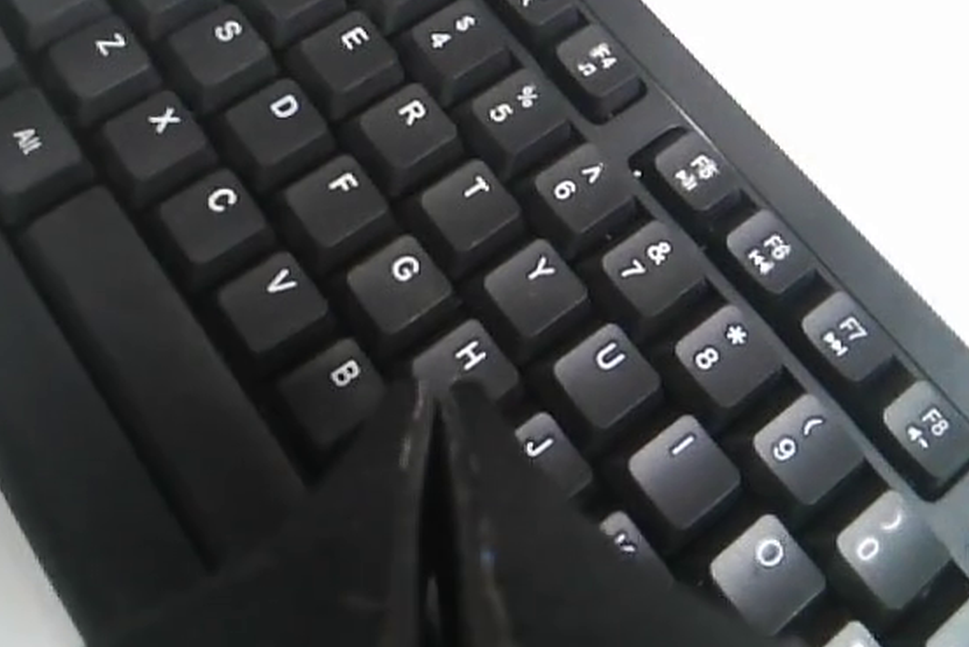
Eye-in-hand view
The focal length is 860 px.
Is the key seen at column 25, row 160 still farther away than 30 mm along the line the tool tip is pointing?
Answer:
yes
how far left right up down to get on the key seen at column 25, row 160
Give it in millimeters. Digits only. Use signs: + is left and down.
Answer:
[+70, -35]
